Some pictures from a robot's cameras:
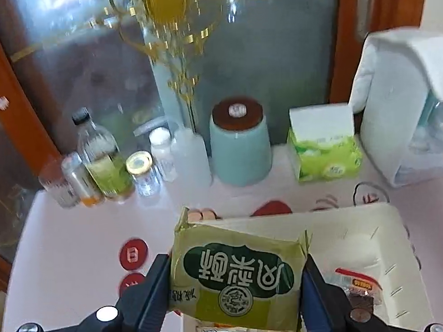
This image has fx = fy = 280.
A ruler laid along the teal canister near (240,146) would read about 16 centimetres.
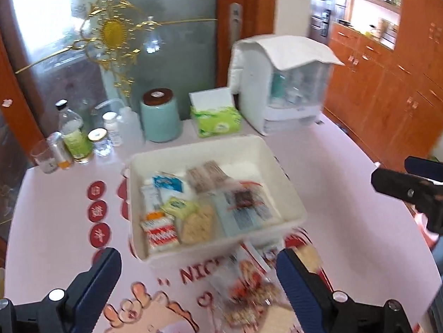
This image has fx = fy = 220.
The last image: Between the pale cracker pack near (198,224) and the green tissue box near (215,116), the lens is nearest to the pale cracker pack.
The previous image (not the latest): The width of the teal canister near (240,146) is 10 centimetres.
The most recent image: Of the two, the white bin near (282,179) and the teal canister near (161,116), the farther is the teal canister.
